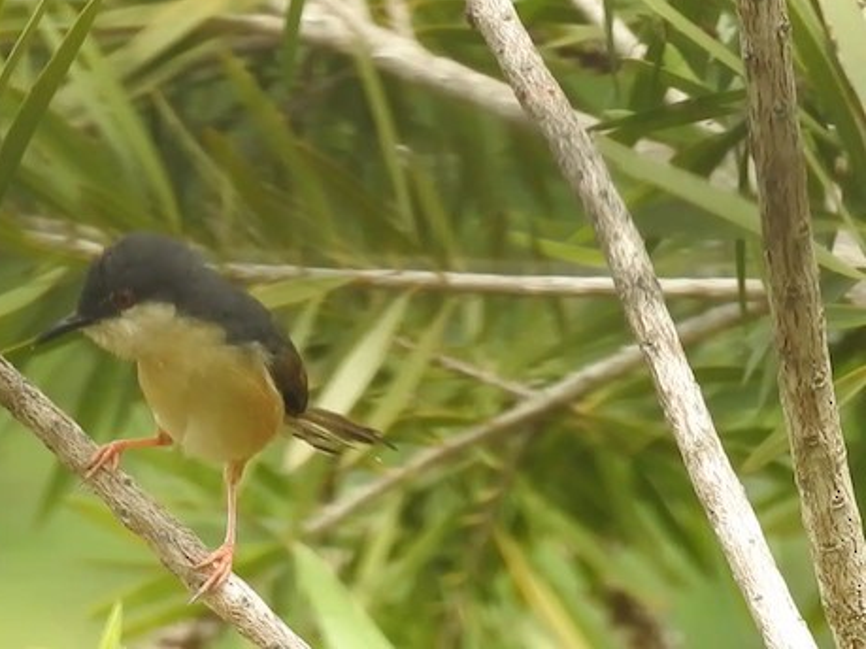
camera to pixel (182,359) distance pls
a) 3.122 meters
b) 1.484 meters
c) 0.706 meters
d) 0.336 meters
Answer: c) 0.706 meters
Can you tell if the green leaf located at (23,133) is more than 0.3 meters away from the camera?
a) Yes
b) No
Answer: a) Yes
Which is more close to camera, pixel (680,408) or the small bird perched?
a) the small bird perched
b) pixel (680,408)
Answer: b) pixel (680,408)
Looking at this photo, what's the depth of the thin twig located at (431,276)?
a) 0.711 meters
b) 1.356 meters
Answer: a) 0.711 meters
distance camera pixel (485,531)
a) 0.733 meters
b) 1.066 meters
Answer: a) 0.733 meters
